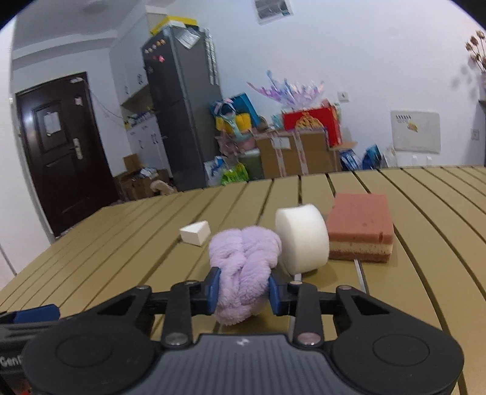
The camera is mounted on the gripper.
Is the sponge farther from the right or left edge of the photo?
left

After turning the image a quarter turn clockwise, would the roll sit above or below the wedge?
below

Is the strip of image to the left of the sponge wider than the strip to its right?
yes

Splitting the image with a vertical line between the roll and the wedge, is the wedge in the left or right part?
left

